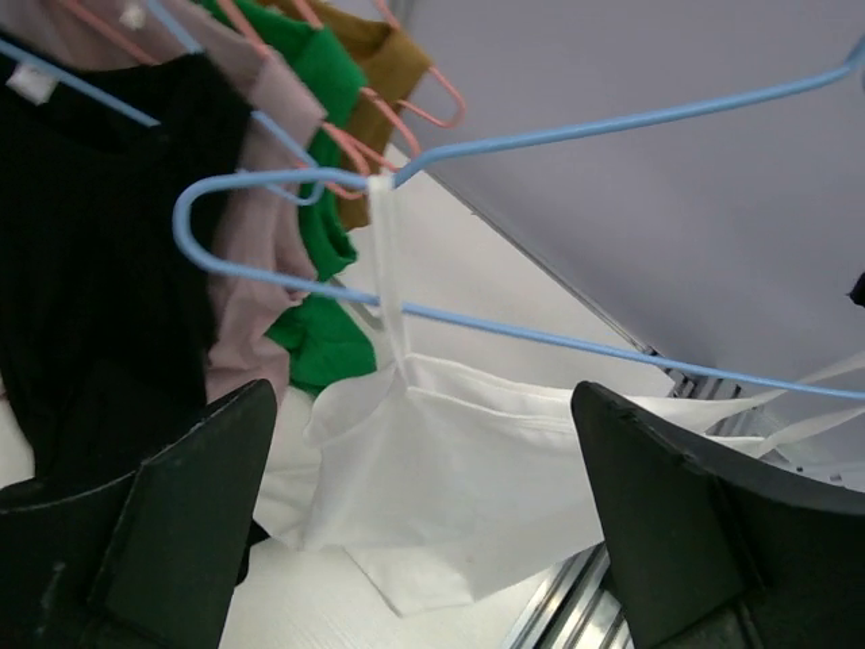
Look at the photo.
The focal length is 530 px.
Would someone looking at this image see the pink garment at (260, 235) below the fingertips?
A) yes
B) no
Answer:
B
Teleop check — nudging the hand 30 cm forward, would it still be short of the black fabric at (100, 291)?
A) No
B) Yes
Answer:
A
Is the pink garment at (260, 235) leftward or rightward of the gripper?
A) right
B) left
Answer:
B
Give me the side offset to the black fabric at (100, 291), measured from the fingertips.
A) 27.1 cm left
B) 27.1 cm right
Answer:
A
